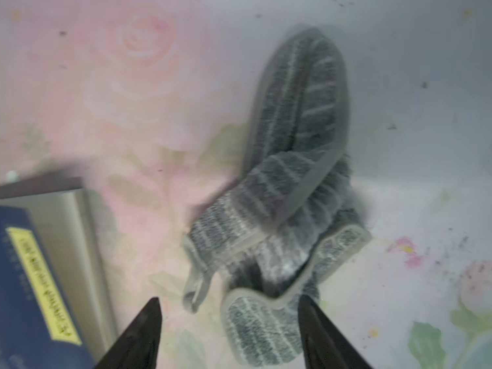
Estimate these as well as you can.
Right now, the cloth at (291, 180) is 2.5 in from the gripper tips.
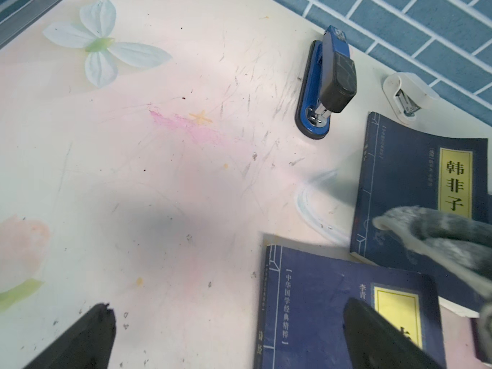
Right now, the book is 10.7 in from the gripper tips.
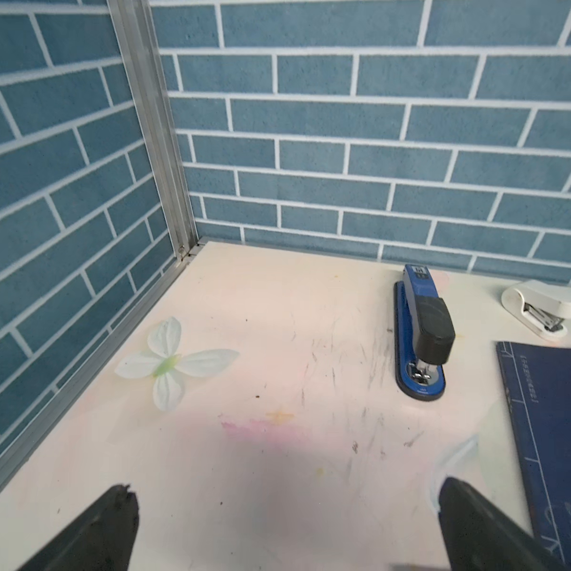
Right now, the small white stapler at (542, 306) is 13.4 in from the gripper tips.
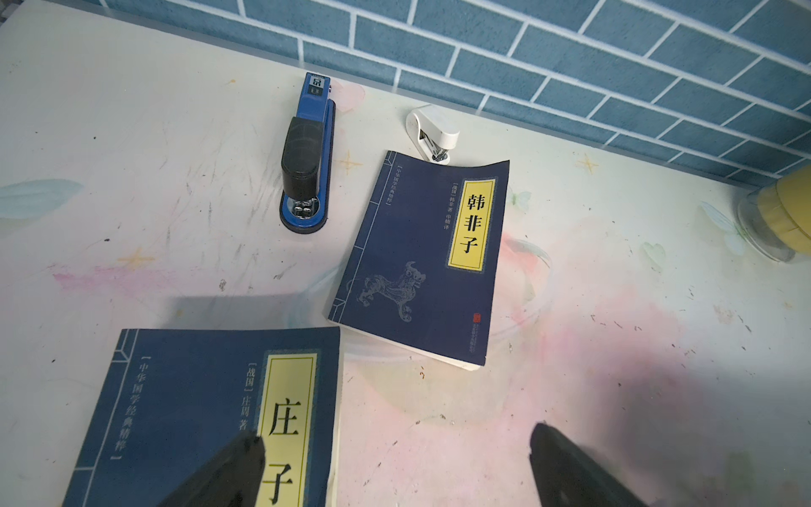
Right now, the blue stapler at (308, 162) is 7.3 in from the gripper tips.
